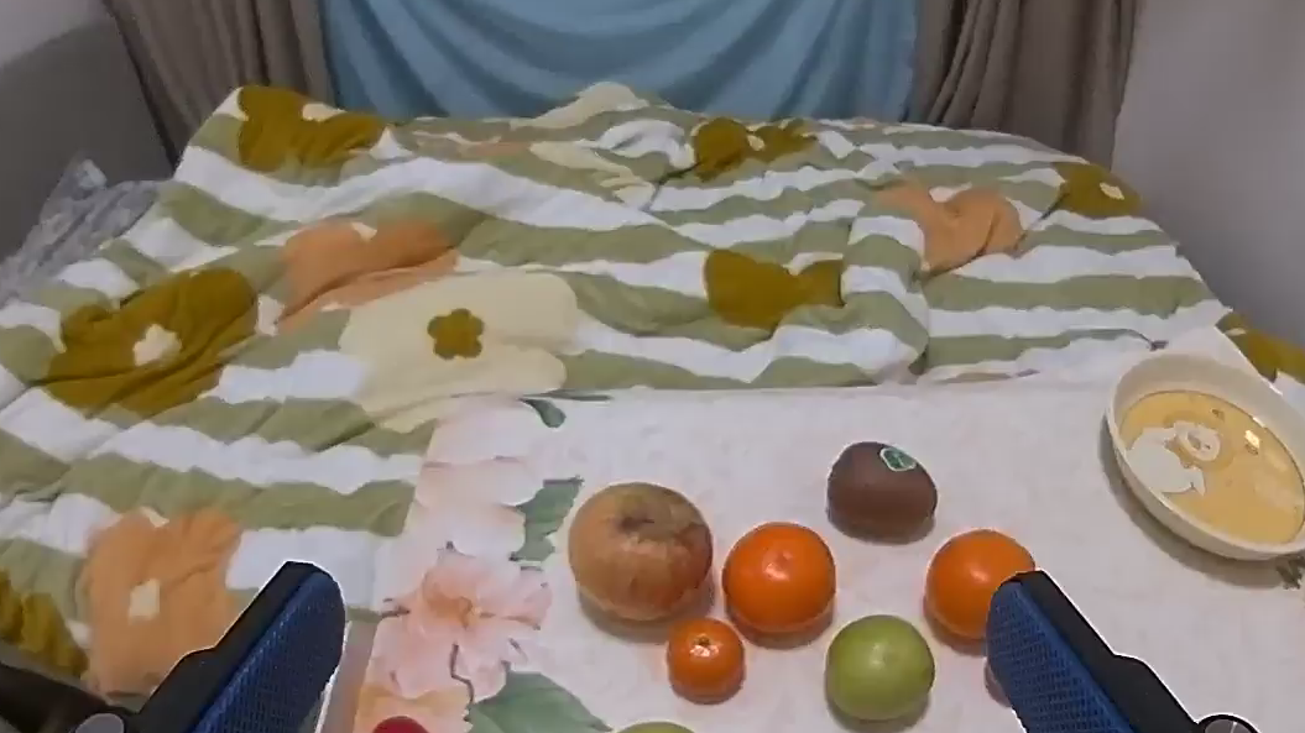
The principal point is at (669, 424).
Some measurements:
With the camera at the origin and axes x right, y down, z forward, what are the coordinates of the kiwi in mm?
(115, 72, 403)
